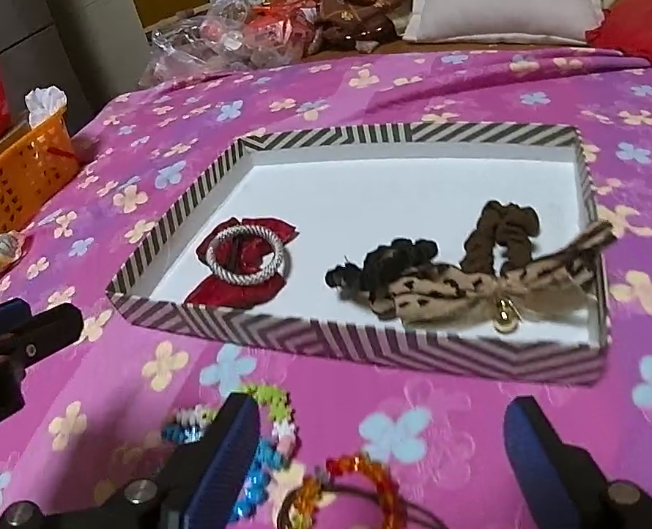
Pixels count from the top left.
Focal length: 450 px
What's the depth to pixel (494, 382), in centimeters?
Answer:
about 21 centimeters
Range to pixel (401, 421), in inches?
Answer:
about 8 inches
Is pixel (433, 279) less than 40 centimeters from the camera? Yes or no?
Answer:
yes
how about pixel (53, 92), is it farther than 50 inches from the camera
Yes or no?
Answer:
no
